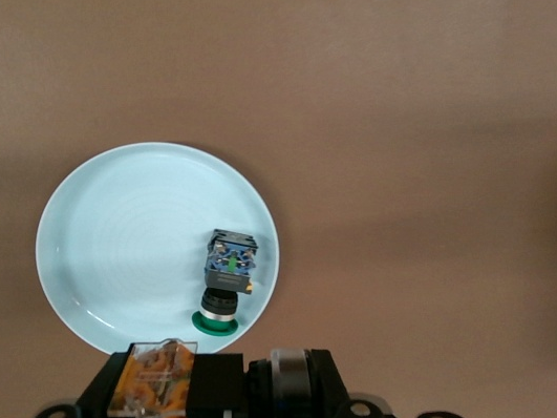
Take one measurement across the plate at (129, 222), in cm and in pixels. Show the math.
Actual size ≈ 18.4 cm
Opposite edges: (36, 247), (278, 247)
Size in pixels = 278 − 36 = 242 px
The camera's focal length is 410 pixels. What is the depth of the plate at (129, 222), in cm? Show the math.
Distance from the camera = focal length × actual size ÷ size in pixels = 410 × 18.4 ÷ 242 = 31.2 cm
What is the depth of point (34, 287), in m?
0.331
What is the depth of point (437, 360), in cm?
38.8
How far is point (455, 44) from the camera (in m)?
0.307
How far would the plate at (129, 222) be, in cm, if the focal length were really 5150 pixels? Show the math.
Distance from the camera = focal length × actual size ÷ size in pixels = 5150 × 18.4 ÷ 242 = 391.6 cm
